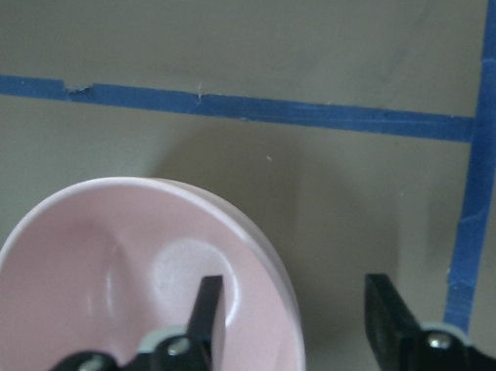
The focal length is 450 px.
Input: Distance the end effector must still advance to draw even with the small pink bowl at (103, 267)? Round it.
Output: 5 centimetres
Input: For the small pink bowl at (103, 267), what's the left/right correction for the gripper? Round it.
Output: left: 8 centimetres
